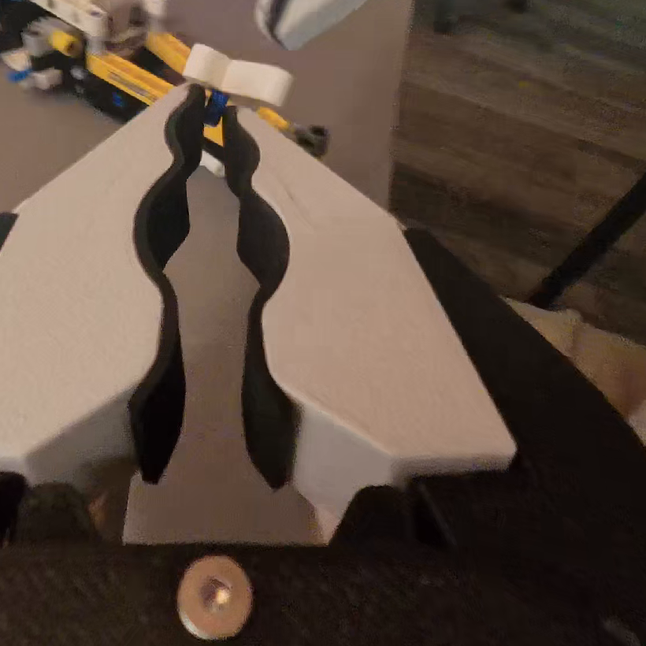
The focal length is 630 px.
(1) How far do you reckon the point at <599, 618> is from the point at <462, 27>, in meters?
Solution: Looks like 2.044 meters.
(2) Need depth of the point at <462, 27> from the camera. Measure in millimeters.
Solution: It's roughly 1840 millimeters from the lens.
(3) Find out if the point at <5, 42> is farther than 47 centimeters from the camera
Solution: no
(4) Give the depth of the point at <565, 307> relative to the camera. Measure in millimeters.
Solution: It's 1332 millimeters away.
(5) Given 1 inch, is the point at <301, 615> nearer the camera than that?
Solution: no
